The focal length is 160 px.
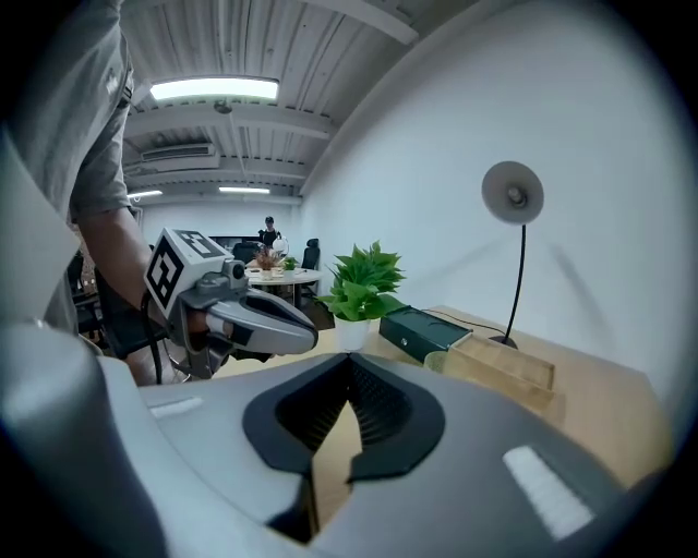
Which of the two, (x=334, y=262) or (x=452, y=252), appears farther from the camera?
(x=334, y=262)

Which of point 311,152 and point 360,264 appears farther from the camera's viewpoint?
point 311,152

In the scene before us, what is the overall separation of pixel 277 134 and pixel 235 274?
3304 mm

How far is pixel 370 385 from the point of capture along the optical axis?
0.078m

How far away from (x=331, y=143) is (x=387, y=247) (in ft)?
6.226

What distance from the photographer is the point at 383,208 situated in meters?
1.217

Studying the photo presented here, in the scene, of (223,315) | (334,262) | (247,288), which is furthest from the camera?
(334,262)

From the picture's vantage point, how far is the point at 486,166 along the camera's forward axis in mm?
525

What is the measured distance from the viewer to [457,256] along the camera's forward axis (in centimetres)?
72.2

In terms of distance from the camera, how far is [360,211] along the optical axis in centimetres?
153.0

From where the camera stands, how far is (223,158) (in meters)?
2.525

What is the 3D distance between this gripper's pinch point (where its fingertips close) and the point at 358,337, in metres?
0.331

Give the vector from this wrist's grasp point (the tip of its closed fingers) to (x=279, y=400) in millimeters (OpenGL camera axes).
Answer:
(-21, 5, 54)

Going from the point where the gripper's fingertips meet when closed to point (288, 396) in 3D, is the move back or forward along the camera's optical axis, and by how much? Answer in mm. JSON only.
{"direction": "back", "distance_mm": 50}

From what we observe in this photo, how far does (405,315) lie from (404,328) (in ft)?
0.272

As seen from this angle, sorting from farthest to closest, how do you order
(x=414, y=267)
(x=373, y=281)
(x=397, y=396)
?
(x=414, y=267)
(x=373, y=281)
(x=397, y=396)

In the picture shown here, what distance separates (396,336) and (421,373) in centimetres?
39.9

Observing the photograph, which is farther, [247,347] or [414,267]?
[414,267]

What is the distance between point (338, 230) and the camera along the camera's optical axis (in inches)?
79.63

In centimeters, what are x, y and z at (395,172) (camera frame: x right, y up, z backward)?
(32.5, 75.4, -105.6)

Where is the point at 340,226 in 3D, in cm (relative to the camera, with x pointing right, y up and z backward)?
(-11.5, 61.4, -194.0)

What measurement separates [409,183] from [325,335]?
102.2 cm

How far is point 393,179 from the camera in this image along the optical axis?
42.80 inches

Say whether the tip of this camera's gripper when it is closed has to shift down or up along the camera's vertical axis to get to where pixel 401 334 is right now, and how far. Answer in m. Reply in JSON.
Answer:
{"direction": "down", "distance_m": 0.104}

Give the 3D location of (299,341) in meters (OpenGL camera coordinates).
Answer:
(-0.046, -0.059, -0.141)

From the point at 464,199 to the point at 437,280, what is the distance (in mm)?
433

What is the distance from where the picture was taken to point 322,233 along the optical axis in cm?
262.4
